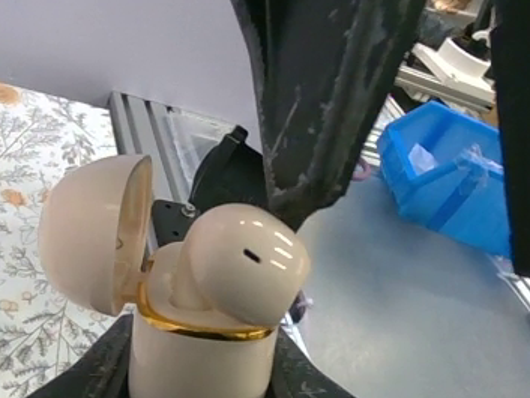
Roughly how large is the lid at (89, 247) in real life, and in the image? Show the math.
Physical span ≈ 2.3 cm
Edges: (82, 305), (102, 159)
Apparent span = sqrt((102 - 82)^2 + (305 - 159)^2) = 147 px
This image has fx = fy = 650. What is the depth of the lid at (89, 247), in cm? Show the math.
Distance = focal length * physical span / apparent span = 650 * 2.3 / 147 = 10.2 cm
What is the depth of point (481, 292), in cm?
78.4
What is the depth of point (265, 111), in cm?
9.7
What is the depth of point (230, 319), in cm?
8.9
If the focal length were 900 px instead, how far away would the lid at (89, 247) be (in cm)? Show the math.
Distance = focal length * physical span / apparent span = 900 * 2.3 / 147 = 14.1 cm
